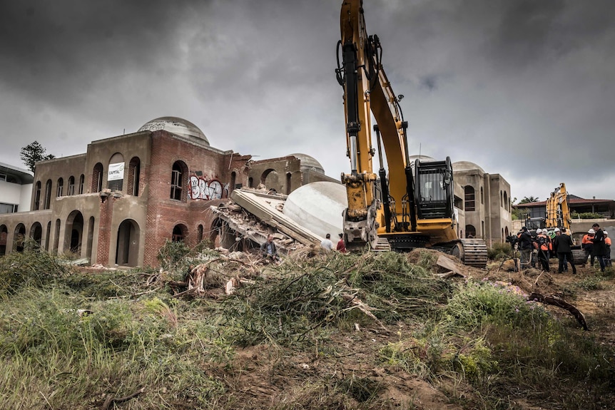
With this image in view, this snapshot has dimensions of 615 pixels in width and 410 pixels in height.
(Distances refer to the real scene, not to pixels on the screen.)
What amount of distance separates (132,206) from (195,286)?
17.0 metres

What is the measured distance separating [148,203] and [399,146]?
16.7 metres

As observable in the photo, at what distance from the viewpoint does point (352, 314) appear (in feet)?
17.7

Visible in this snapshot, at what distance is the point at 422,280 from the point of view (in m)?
6.59

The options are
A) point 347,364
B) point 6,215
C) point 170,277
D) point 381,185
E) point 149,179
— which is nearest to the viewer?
point 347,364

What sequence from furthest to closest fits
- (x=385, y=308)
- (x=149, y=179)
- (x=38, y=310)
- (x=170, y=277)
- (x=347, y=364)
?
(x=149, y=179) → (x=170, y=277) → (x=385, y=308) → (x=38, y=310) → (x=347, y=364)

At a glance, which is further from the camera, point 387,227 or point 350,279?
point 387,227

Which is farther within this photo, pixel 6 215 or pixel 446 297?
pixel 6 215

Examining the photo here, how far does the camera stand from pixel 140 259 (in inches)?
889

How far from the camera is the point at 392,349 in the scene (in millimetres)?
4164

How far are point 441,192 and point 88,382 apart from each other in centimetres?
938

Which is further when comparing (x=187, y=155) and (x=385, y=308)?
(x=187, y=155)

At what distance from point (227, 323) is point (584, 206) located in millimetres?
55809

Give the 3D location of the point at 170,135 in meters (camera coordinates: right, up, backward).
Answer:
(-8.03, 4.11, -24.00)

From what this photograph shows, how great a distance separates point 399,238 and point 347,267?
5259 millimetres

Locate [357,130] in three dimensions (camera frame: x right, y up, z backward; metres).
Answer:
(1.02, 1.54, -8.40)

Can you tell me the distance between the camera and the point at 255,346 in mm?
4395

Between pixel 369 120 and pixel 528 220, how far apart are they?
1869 centimetres

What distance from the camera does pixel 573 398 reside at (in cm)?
318

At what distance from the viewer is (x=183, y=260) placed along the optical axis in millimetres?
9273

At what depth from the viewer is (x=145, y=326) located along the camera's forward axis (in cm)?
435

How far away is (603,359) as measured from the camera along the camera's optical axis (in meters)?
3.83

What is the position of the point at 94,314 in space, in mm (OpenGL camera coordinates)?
(-2224, -1147, -4266)
